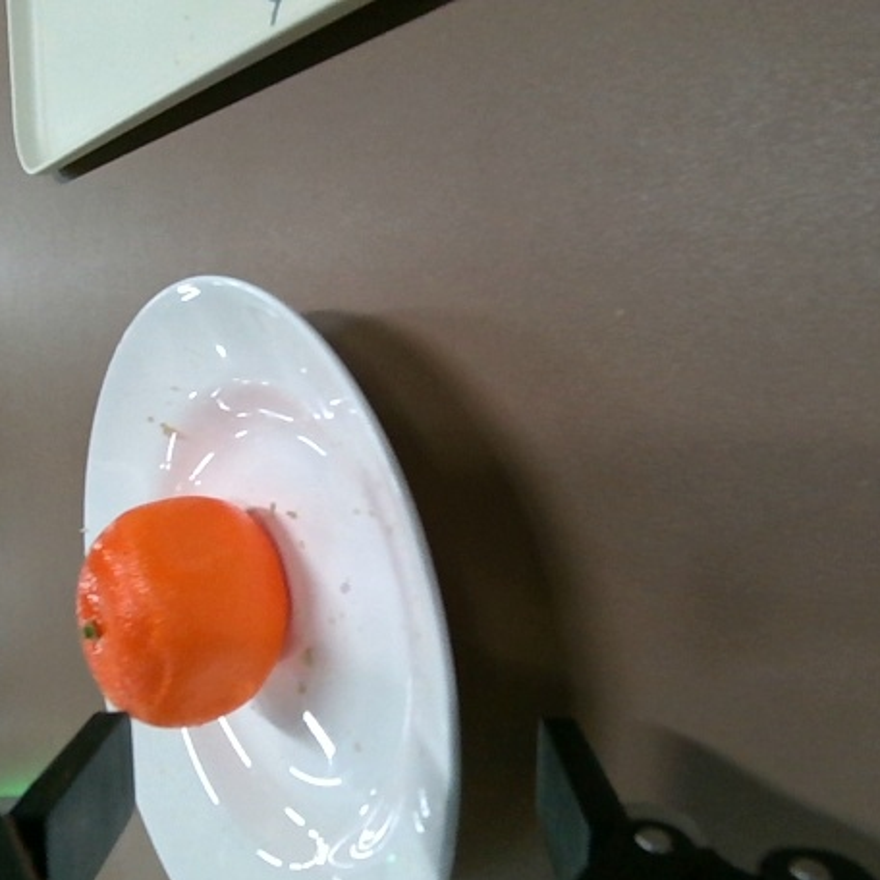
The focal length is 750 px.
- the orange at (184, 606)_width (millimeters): 70
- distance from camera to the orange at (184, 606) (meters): 0.22
